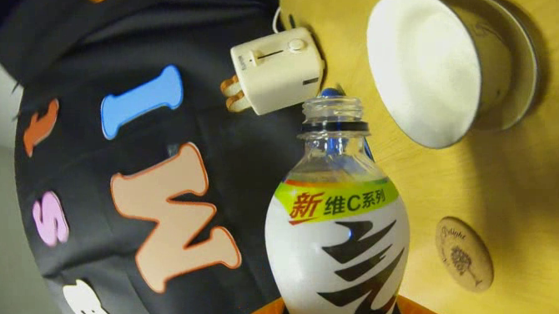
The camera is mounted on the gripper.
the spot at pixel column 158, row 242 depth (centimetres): 63.4
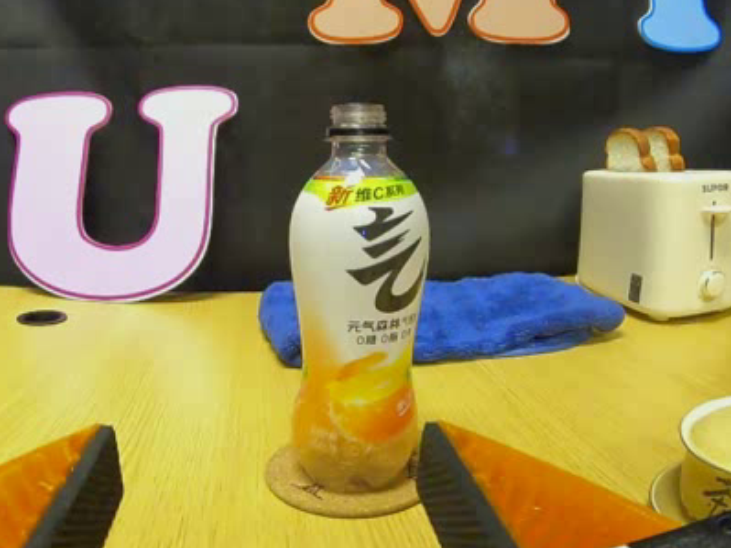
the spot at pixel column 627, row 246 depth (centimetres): 57.7
